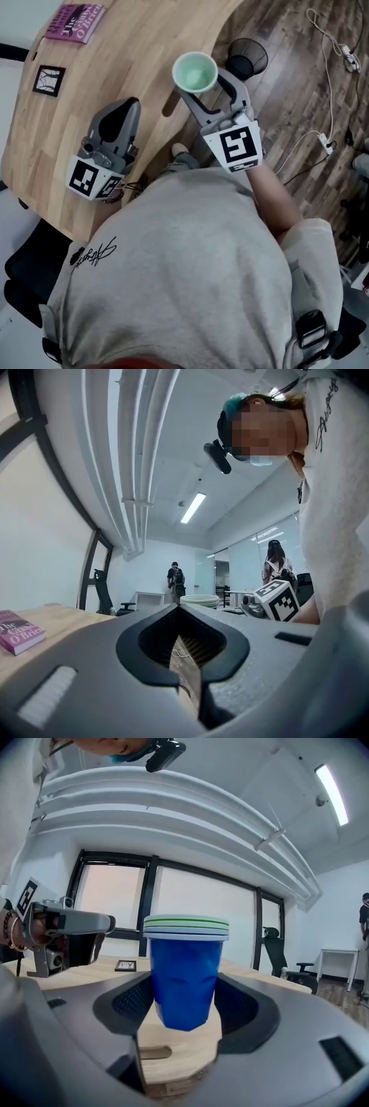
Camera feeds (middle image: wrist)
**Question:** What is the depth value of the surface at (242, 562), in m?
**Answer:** 2.946 m

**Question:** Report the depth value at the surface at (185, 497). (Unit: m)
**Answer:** 2.806 m

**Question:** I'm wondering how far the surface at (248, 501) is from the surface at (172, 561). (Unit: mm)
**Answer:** 3140 mm

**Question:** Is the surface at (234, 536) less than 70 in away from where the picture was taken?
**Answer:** no

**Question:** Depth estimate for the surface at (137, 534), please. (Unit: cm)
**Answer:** 224.3 cm

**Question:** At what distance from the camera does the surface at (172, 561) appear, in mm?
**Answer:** 3783 mm

